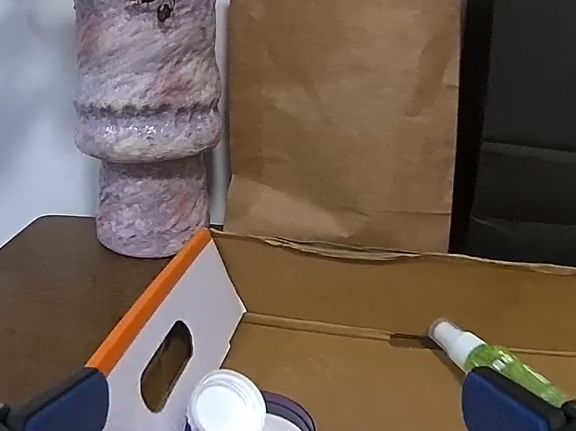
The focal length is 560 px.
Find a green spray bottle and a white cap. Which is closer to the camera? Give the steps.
Green spray bottle: at (466, 350), depth ≈ 33.3 cm
White cap: at (225, 412), depth ≈ 27.7 cm
Depths: 27.7 < 33.3
Closer to the camera: white cap
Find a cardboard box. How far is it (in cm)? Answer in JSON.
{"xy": [325, 324], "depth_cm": 38.9}
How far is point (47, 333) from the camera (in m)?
0.376
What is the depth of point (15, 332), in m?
0.371
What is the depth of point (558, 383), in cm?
33.5
